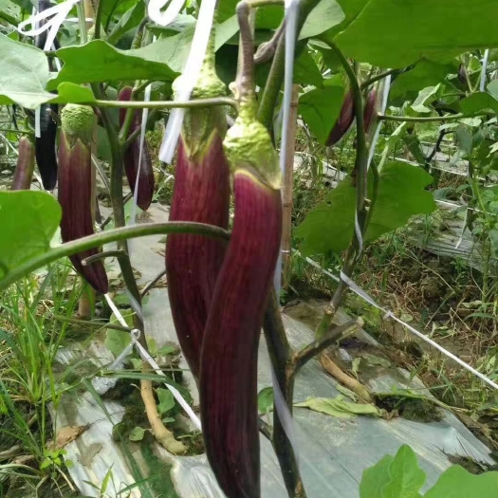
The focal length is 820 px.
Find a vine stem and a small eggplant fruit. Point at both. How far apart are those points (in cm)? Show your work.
Vine stem: pixel (162, 103), depth ~ 58.8 cm
Small eggplant fruit: pixel (197, 207), depth ~ 59.9 cm
Offset in the image plane ~ 7.8 cm
Depth offset = 59.9 - 58.8 = 1.1 cm
Total distance = sqrt(offset in the image plane**2 + depth offset**2) = sqrt(7.8**2 + 1.1**2) = 7.9 cm
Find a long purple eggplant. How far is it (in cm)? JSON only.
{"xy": [242, 312], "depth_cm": 54.5}
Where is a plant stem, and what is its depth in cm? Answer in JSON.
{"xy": [287, 392], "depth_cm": 72.9}
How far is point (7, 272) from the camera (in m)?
0.586
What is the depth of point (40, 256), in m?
0.579
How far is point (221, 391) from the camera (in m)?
0.560
